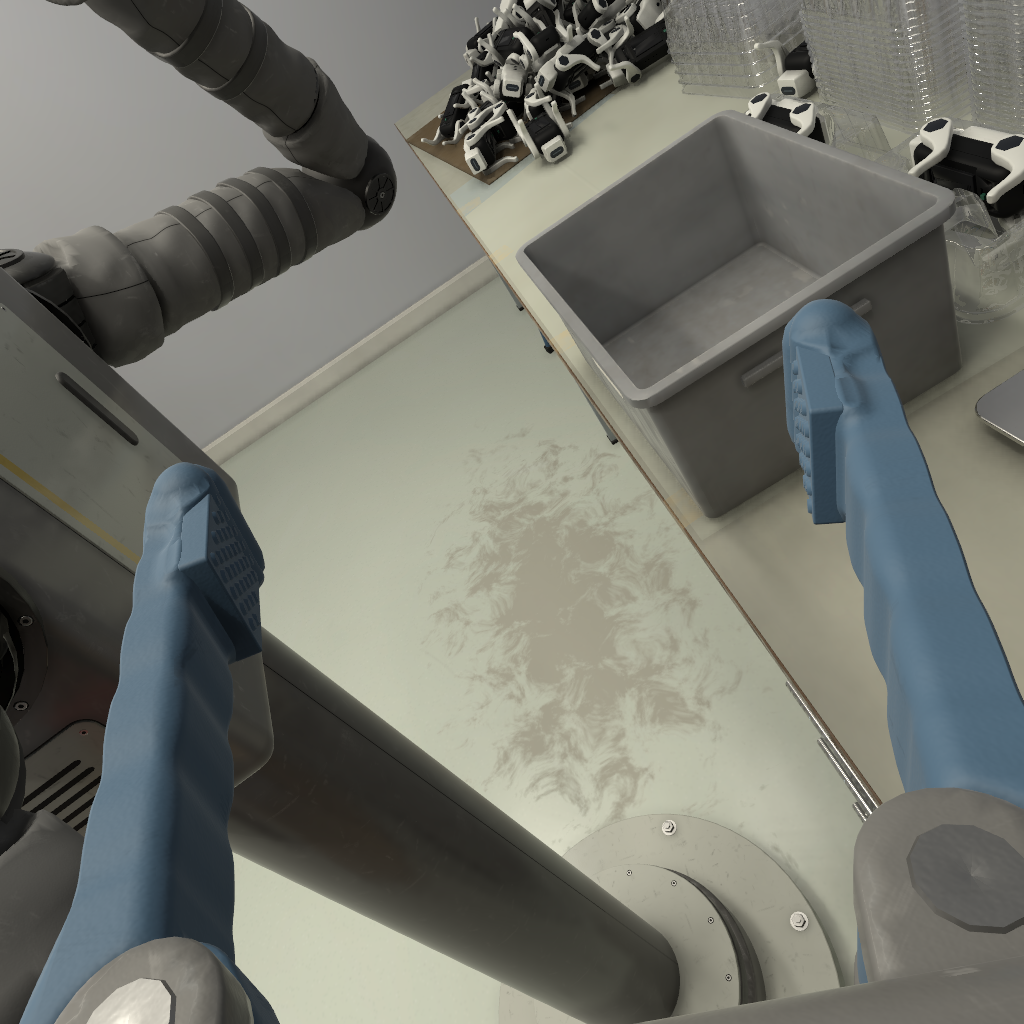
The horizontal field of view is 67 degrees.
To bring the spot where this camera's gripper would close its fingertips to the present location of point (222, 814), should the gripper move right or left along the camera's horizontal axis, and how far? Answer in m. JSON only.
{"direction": "left", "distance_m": 0.042}

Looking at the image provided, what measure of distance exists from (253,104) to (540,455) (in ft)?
5.23

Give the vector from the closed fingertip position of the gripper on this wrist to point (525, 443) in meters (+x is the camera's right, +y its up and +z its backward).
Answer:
(0.042, 0.189, -2.117)

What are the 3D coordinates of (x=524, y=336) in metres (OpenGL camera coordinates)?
(0.044, 0.617, -2.701)

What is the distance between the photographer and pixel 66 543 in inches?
14.53

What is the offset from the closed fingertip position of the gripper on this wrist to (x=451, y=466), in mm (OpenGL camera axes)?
(-188, 127, -2234)

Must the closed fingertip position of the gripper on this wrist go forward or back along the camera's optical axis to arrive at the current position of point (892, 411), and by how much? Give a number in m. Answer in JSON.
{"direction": "back", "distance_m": 0.047}

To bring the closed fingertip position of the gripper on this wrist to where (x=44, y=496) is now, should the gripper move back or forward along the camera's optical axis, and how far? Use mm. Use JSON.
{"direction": "forward", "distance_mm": 200}

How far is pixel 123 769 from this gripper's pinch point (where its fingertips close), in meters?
0.10

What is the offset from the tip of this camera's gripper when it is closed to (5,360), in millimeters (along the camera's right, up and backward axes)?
(-282, 69, -255)

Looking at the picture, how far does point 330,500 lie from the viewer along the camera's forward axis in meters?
2.65

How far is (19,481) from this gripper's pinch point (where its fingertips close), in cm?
30.0

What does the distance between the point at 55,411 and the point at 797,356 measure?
43.5 cm

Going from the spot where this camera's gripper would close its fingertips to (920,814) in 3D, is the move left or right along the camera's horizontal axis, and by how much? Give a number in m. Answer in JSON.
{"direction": "right", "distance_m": 0.038}

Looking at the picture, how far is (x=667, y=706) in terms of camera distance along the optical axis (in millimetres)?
1504

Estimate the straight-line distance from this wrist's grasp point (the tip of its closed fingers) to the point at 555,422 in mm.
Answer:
2128

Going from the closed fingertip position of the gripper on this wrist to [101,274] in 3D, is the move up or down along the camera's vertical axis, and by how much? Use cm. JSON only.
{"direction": "up", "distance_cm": 17.5}

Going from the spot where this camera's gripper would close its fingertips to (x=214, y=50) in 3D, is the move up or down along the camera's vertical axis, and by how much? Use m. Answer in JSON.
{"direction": "up", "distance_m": 0.350}

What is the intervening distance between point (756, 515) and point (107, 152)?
2673 millimetres

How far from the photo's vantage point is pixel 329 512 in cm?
259.8
